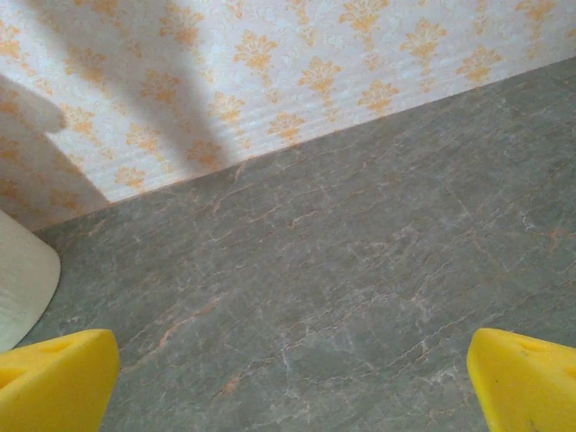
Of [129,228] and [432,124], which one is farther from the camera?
[129,228]

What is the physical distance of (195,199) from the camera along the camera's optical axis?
56.6cm

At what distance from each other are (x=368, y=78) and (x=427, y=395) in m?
0.40

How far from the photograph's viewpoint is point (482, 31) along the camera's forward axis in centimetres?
45.4

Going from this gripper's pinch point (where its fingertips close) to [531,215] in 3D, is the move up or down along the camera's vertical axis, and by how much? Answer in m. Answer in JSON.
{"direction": "up", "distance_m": 0.033}

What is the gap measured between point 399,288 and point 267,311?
5.80 inches

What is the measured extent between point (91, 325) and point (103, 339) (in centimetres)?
46.5

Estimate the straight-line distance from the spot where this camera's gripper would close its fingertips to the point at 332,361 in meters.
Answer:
0.28

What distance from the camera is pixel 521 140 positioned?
430mm

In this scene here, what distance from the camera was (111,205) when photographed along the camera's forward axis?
63.4cm

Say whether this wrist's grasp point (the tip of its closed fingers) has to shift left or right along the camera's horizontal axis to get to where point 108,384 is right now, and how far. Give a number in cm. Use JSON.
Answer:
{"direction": "left", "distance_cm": 4.8}

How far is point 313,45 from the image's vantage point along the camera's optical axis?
45.5 cm

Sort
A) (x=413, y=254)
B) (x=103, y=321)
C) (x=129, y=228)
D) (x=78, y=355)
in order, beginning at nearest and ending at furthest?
(x=78, y=355)
(x=413, y=254)
(x=103, y=321)
(x=129, y=228)

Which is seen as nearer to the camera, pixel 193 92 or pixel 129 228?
pixel 193 92

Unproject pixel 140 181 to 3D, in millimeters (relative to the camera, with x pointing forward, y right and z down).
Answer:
(609, -262, -55)

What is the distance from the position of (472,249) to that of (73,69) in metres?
0.54

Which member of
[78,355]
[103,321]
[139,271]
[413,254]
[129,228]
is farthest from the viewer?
[129,228]

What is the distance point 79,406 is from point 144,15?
1.496 ft

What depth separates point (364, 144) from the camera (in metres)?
0.52

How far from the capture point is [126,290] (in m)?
0.49

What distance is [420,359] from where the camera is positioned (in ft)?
1.05

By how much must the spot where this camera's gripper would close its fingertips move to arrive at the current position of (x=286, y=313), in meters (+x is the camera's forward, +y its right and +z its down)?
(0.299, -0.006, 0.077)

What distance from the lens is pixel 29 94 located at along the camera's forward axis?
1.576 feet

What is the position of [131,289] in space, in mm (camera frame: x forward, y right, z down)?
(491, -224, 107)

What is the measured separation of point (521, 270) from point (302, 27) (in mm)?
369

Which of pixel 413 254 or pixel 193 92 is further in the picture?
pixel 193 92

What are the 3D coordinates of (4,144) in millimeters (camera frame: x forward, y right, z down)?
(538, -444, -106)
